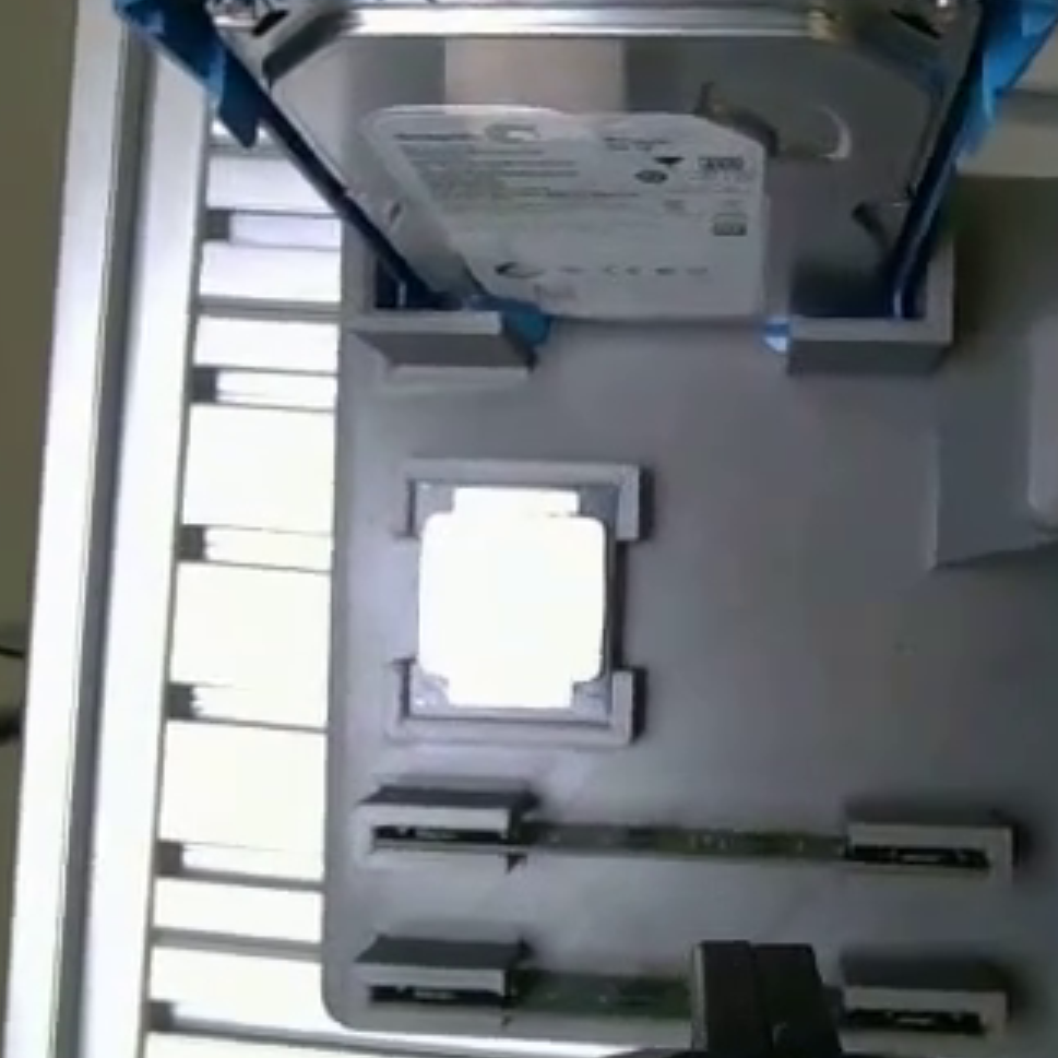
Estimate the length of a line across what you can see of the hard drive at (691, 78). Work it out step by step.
Real span ~ 11.0 cm
Edges: (200, 74), (1012, 81)
Span in pixels = sqrt((1012 - 200)**2 + (81 - 74)**2) = 812 px
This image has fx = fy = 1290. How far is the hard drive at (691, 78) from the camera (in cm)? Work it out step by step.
Distance = focal length * real span / span in pixels = 1290 * 11.0 / 812 = 17.5 cm
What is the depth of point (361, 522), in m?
0.307
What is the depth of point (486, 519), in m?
0.291
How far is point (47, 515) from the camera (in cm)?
32.2
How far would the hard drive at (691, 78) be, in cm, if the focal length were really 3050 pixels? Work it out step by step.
Distance = focal length * real span / span in pixels = 3050 * 11.0 / 812 = 41.3 cm
